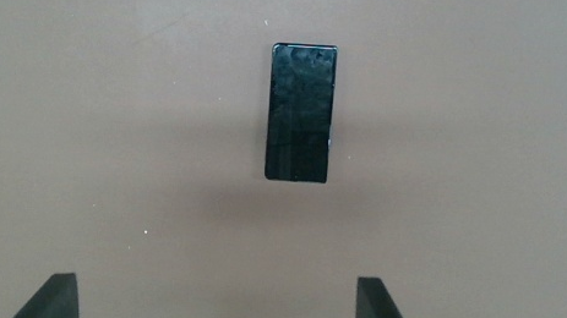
[request] Would a 20 in advance of the TCP along its approach vector fall short of the phone located at x=303, y=67? Format: JSON
[reply] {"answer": false}
